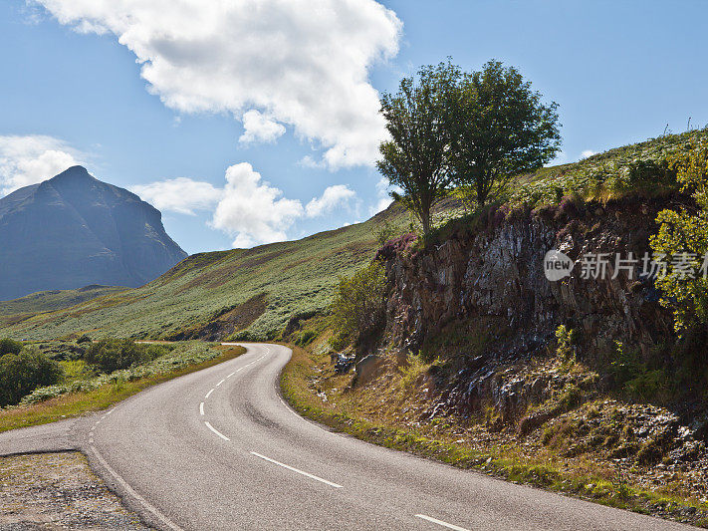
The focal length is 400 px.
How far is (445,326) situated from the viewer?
21.6 metres

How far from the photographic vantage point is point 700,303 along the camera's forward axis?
31.0 feet

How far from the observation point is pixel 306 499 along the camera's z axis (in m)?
9.44

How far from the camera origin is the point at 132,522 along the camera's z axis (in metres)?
8.55

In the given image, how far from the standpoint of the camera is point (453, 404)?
53.6ft

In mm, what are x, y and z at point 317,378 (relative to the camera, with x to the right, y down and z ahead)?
(-2763, 8562, 30309)

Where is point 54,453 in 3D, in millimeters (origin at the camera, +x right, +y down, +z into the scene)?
(-10011, 6301, 13623)

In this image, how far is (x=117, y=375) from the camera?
3270cm

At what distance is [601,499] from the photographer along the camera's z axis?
342 inches

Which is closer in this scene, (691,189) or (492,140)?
(691,189)

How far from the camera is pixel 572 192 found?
52.6ft

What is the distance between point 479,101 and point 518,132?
331cm

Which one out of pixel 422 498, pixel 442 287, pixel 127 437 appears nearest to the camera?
pixel 422 498

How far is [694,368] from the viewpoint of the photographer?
10.5 metres

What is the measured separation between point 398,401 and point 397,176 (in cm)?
1662

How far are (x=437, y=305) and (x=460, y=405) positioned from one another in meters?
7.75

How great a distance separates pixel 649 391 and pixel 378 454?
324 inches

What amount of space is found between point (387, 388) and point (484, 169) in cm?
1510

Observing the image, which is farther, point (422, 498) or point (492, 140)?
point (492, 140)

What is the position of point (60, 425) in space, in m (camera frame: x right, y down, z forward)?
(-12.61, 6.90, 17.50)

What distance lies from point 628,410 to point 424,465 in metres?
6.02

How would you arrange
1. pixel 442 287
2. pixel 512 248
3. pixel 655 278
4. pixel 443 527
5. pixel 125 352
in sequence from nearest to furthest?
pixel 443 527 → pixel 655 278 → pixel 512 248 → pixel 442 287 → pixel 125 352

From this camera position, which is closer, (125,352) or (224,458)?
(224,458)
